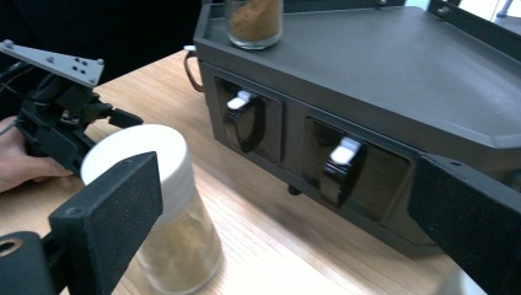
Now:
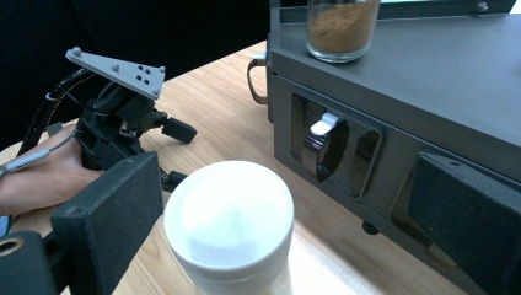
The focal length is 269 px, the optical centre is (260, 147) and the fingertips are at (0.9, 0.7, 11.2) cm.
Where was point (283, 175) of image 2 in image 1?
[222, 153]
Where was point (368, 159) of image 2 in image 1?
[276, 126]
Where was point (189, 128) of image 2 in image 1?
[136, 118]
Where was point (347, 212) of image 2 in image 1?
[274, 178]
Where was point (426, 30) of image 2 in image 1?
[337, 20]
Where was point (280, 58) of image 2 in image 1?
[202, 46]
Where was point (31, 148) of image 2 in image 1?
out of view
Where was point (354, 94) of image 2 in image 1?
[259, 72]
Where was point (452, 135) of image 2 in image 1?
[329, 99]
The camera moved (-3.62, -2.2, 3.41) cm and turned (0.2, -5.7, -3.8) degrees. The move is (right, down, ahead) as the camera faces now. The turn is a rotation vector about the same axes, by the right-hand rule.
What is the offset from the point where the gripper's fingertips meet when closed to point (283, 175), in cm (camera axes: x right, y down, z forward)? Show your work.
In image 1: (222, 153)
Lens distortion: small
Without the rotation = (222, 153) rotated by (-0.2, 5.7, 3.8) degrees = (249, 152)
Disparity in x = 249 - 283 = -34 px
Pixels from centre = 249 - 260 = -11 px
Depth = (focal length × move right - pixels from centre × move ahead) / disparity = (269 × (-3.62) - (-11) × 3.41) / (-34) = (-973.78 - (-37.51)) / (-34) = -936.27 / (-34) = 27.5 cm
Right of the camera = (x - centre x) × depth / focal length = (283 - 260) × 27.5 / 269 = 2.4 cm
Down from the camera = (y - centre y) × depth / focal length = (175 - 147) × 27.5 / 269 = 2.9 cm
From the fingertips = (right, down, depth) - fingertips = (2.4, 2.9, 27.5) - (0.9, 0.7, 11.2) = (1.5, 2.2, 16.3) cm
Would the fingertips close on that exact spot? no
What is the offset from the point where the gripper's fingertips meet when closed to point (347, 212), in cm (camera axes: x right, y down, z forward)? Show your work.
In image 1: (274, 178)
Lens distortion: small
Without the rotation = (274, 178) rotated by (-0.2, 5.7, 3.8) degrees = (299, 181)
Disparity in x = 299 - 347 = -48 px
Pixels from centre = 299 - 260 = 39 px
Depth = (focal length × move right - pixels from centre × move ahead) / disparity = (269 × (-3.62) - 39 × 3.41) / (-48) = (-973.78 - 132.99) / (-48) = -1106.77 / (-48) = 23.1 cm
Right of the camera = (x - centre x) × depth / focal length = (347 - 260) × 23.1 / 269 = 7.5 cm
Down from the camera = (y - centre y) × depth / focal length = (212 - 147) × 23.1 / 269 = 5.6 cm
From the fingertips = (right, down, depth) - fingertips = (7.5, 5.6, 23.1) - (0.9, 0.7, 11.2) = (6.6, 4.9, 11.9) cm
Would the fingertips close on that exact spot? no
